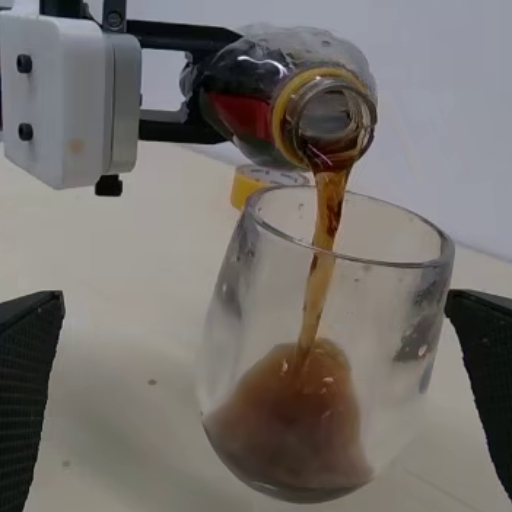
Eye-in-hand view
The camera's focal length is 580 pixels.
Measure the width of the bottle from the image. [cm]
4.6 centimeters

